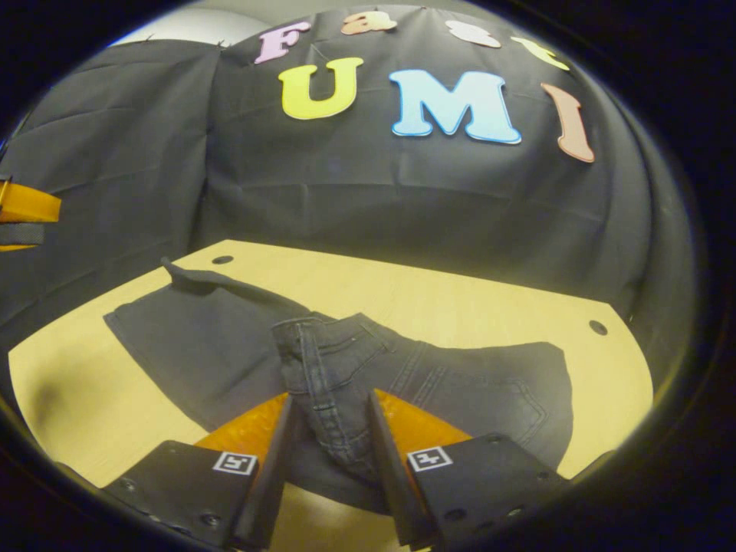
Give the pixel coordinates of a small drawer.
Small drawer not found.

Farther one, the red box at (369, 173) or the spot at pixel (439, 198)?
Not in this picture.

